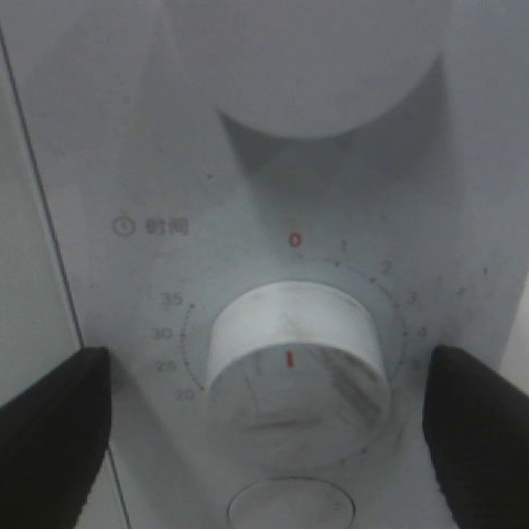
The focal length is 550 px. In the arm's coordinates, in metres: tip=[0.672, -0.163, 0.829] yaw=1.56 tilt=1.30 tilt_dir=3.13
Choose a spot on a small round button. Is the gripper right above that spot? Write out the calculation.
Small round button: pixel (288, 509)
Where the gripper would land: (270, 386)
Error right in the picture ~ 0.006 m
Error up in the picture ~ 0.001 m
Picture right, in the arm's axes = (cos(yaw), sin(yaw)) = (cos(1.56), sin(1.56)) = (0.011, 1.000)
Picture up, in the arm's axes = (-sin(yaw), cos(yaw)) = (-1.000, 0.011)
Move = error right * picture right + error up * picture up = 0.006 * (0.011, 1.000) + 0.001 * (-1.000, 0.011) = (-0.001, 0.006) m
New position = tip + move = (0.672, -0.163) + (-0.001, 0.006) = (0.671, -0.157) m
Length of the move = sqrt((-0.001)**2 + 0.006**2) = 0.006 m
Lined up (within 0.02 m)? 0.006 < 0.02, so yes
